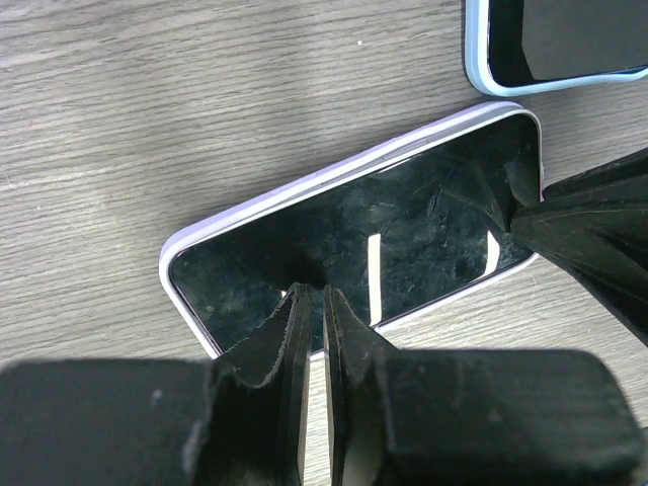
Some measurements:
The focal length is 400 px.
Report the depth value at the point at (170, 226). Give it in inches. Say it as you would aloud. six inches
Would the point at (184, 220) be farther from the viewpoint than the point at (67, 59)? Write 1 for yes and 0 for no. 1
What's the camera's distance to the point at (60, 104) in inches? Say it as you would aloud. five inches
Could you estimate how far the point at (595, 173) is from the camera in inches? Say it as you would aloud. five inches
